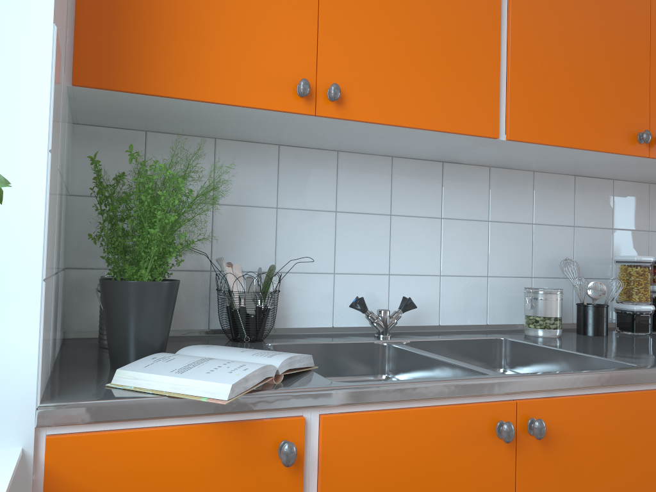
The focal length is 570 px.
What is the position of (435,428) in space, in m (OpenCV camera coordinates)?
(0.23, 0.35, 1.04)

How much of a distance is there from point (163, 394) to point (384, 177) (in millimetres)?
1093

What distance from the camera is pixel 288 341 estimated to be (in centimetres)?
149

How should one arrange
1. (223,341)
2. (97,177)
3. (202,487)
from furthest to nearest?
1. (223,341)
2. (97,177)
3. (202,487)

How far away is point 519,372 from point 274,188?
2.90 feet

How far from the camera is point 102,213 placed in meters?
1.10

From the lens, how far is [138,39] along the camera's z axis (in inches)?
46.1

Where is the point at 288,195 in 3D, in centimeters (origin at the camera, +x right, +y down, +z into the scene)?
(-7, -13, 166)

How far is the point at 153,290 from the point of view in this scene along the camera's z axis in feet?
3.44

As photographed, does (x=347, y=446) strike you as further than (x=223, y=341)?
No

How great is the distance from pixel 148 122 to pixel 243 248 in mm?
424

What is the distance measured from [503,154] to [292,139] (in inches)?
25.4

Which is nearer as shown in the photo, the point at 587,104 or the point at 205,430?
the point at 205,430

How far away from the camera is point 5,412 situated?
31.3 inches

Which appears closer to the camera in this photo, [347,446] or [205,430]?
[205,430]

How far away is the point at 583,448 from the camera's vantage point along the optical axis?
1.17m

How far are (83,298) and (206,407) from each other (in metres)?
0.71

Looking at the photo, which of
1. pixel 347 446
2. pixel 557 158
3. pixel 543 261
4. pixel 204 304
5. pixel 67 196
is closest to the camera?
pixel 347 446

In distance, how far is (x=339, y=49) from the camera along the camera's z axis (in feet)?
4.37

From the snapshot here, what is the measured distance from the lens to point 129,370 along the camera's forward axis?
0.94 meters

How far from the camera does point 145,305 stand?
1.05 m

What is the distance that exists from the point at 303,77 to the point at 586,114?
849 mm

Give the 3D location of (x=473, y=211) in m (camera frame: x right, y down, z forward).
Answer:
(0.54, -0.10, 1.89)
